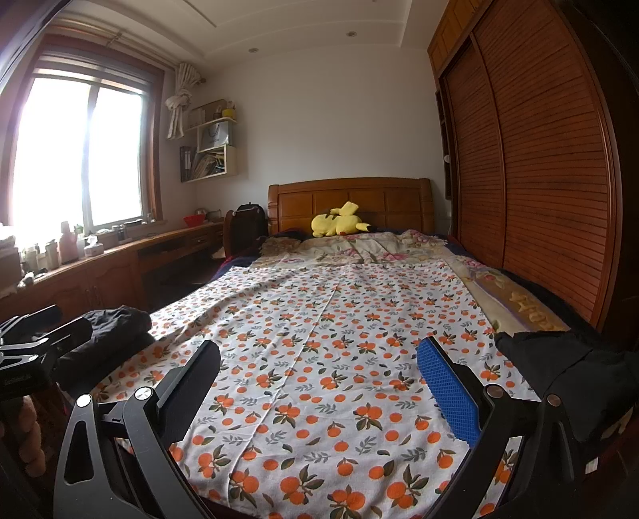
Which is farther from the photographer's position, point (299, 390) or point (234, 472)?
point (299, 390)

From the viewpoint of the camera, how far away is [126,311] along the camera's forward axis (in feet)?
1.80

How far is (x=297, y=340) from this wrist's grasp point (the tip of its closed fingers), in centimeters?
53.4

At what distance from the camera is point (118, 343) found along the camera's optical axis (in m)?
0.47

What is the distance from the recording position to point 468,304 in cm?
68.0

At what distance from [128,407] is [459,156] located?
6.456 ft

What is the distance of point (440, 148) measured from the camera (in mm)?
1857

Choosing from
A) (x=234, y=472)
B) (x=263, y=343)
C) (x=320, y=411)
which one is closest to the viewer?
(x=234, y=472)

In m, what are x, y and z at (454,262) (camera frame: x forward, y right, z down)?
(1.023, 0.625, -0.046)

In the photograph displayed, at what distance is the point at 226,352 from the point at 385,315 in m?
0.48

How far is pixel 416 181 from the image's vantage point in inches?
76.80

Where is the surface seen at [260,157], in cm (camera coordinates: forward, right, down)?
(215.3, -57.8, -111.3)

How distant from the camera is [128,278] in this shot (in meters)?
1.12

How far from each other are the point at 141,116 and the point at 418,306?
260.2 cm

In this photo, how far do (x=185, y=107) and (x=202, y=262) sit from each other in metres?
1.54

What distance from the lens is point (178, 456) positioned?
254 millimetres

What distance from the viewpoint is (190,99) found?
5.434 feet

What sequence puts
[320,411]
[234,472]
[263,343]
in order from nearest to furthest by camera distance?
[234,472] < [320,411] < [263,343]

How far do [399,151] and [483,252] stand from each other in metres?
1.23

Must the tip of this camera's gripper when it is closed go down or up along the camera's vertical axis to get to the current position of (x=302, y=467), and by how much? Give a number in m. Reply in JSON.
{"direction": "down", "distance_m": 0.232}

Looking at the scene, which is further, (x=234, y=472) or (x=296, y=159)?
(x=296, y=159)

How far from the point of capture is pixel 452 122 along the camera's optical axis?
1390mm

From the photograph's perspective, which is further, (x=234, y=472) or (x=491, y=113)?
(x=491, y=113)

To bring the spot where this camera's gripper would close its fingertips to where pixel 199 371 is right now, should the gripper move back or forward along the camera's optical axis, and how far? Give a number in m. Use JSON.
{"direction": "back", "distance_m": 0.038}

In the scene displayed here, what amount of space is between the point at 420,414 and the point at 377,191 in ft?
6.39

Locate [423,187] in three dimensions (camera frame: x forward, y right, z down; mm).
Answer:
(1942, 917, -741)

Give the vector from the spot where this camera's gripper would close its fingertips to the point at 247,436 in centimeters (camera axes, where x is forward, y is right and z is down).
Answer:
(18.7, -11.7, 22.7)
